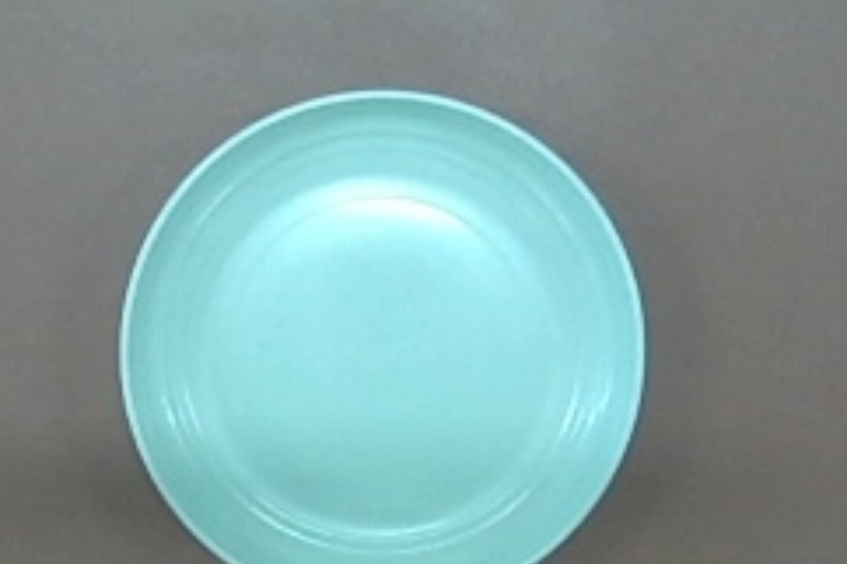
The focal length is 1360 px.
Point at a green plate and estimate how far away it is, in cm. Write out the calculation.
Position in the image: (383, 327)
Edges: (120, 352), (642, 352)
Span in the image = 642 − 120 = 522 px
Physical span ≈ 19.7 cm
Distance = focal length × physical span / span in the image = 1360 × 19.7 / 522 = 51.3 cm
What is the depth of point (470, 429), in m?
0.534
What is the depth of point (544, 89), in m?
0.520
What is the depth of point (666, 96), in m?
0.520
